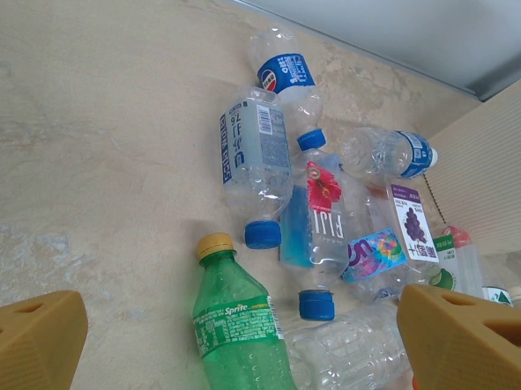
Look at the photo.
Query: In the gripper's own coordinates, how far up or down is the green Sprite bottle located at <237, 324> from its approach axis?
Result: 12.3 cm down.
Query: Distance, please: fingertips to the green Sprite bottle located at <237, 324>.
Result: 15.7 cm.
